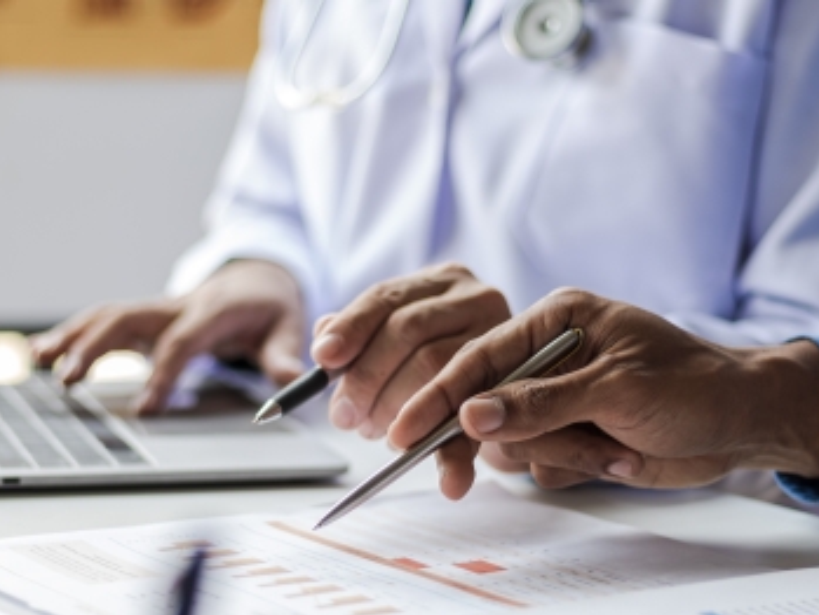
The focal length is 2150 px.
Distance between the black pen seen at (184, 609) and the silver pen seen at (449, 430) please
[inches] Round it. Tell me briefly.
roughly 5 in
Find the distance between the report page seen at (329, 569) and the camera. [inches] Round it. Tell me briefly.
Roughly 29 in.
the depth at the silver pen seen at (449, 430), in inches? Round it. Tell me briefly.
It's about 30 in away.
